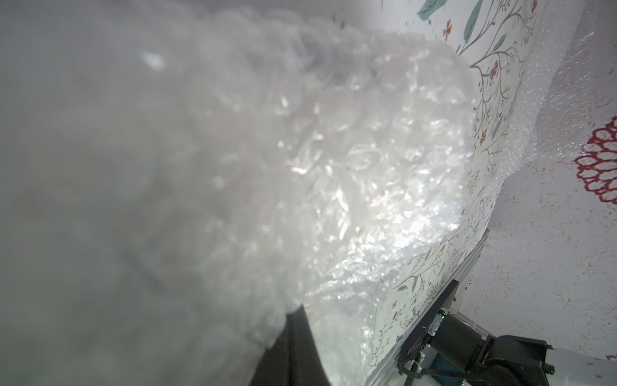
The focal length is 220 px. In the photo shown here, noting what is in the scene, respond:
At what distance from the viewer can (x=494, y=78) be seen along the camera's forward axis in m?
0.222

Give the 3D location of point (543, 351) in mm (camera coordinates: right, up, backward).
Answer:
(357, -217, -312)

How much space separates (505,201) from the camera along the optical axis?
508 millimetres

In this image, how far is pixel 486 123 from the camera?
0.258 metres

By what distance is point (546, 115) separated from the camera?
0.391 metres

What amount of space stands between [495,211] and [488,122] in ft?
1.282

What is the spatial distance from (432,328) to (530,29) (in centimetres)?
41.3

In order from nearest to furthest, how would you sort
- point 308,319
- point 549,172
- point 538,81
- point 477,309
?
point 308,319, point 538,81, point 549,172, point 477,309

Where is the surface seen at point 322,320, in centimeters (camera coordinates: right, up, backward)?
(1.1, -5.6, -9.9)

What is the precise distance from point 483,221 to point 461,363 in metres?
0.274

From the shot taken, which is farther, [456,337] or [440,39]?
[456,337]

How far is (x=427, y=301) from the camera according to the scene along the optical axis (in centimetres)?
36.5

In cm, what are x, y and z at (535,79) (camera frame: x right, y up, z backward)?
(34.5, 15.1, -31.1)

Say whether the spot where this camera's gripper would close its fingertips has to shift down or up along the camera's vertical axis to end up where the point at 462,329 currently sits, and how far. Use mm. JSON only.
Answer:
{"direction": "down", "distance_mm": 167}

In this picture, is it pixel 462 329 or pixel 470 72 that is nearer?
pixel 470 72

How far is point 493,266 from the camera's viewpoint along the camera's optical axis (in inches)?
22.62

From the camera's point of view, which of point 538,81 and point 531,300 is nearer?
point 538,81

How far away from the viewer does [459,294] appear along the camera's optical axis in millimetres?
559

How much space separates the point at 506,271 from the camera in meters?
0.556

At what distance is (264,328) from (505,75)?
33.3 centimetres

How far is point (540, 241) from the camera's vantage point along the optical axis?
1.597 ft

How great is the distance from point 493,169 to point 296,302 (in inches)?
16.22

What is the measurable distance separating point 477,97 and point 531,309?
64.7cm

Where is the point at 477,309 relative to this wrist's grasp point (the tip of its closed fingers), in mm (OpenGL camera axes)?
(545, -286, -558)

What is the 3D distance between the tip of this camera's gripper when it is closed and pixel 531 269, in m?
0.714

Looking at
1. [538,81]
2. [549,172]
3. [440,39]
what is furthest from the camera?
[549,172]
